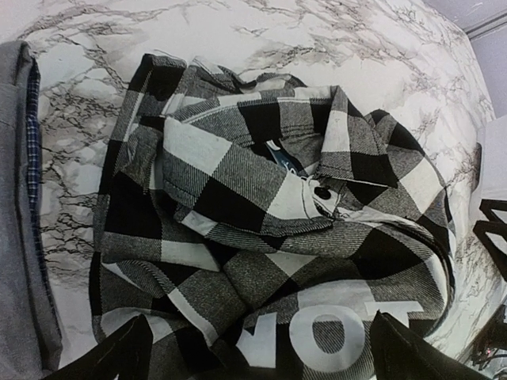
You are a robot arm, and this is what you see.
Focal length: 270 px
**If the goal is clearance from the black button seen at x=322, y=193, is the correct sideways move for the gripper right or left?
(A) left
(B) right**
(A) left

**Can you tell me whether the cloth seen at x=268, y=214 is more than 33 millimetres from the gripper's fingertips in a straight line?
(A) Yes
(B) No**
(A) Yes

